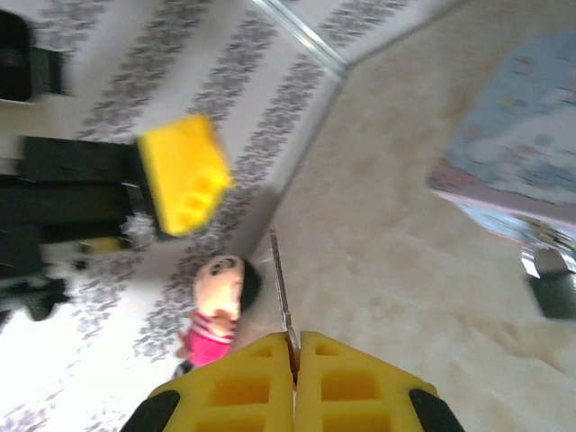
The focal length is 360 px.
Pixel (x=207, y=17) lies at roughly 68.1 centimeters from the camera.
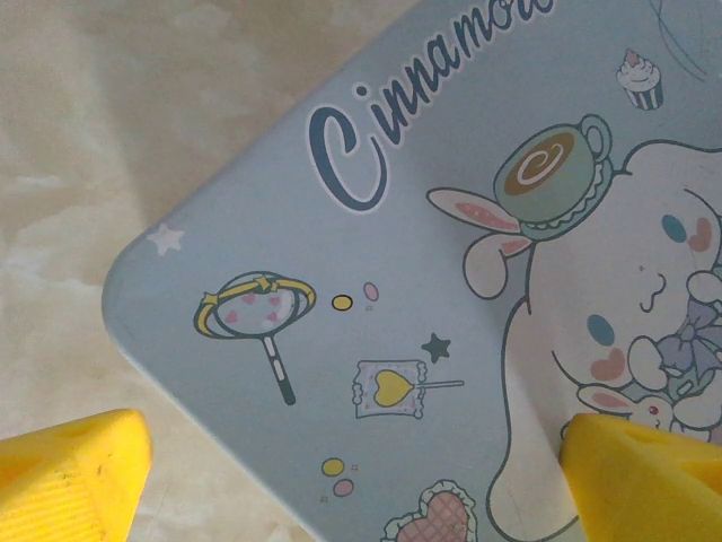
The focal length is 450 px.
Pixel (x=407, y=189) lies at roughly 9.3 centimeters from the camera.
